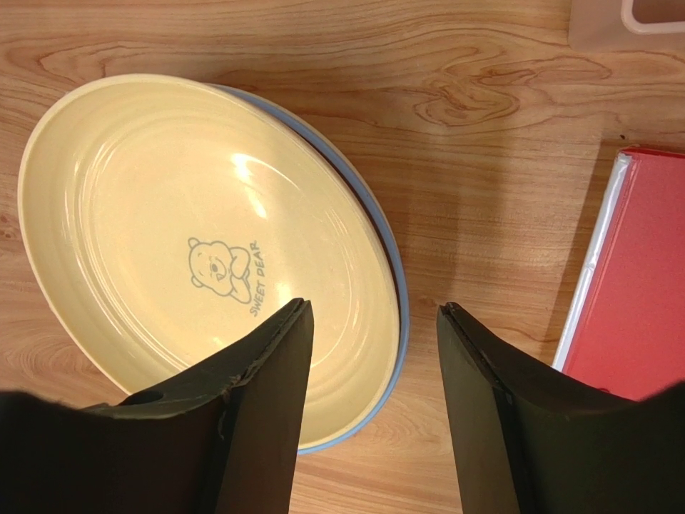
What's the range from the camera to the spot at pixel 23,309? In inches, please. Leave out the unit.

13.2

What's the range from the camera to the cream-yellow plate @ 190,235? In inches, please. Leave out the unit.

9.5

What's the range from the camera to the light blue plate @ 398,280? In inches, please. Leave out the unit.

7.3

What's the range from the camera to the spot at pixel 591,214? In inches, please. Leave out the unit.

8.0

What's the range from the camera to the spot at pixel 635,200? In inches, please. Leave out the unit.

7.1

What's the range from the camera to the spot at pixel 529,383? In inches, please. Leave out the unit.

3.1

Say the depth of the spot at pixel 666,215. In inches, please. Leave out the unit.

7.0

